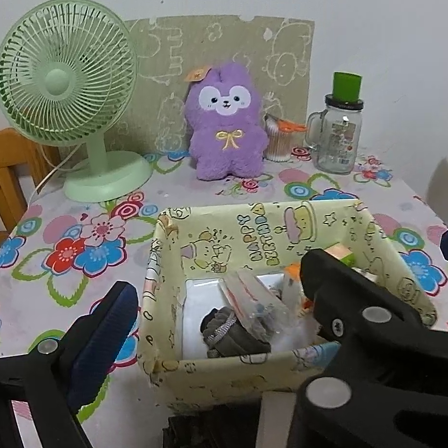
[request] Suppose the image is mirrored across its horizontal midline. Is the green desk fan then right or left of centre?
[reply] left
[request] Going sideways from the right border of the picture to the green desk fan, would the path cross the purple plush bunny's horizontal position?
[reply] yes
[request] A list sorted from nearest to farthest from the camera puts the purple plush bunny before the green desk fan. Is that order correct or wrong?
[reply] wrong
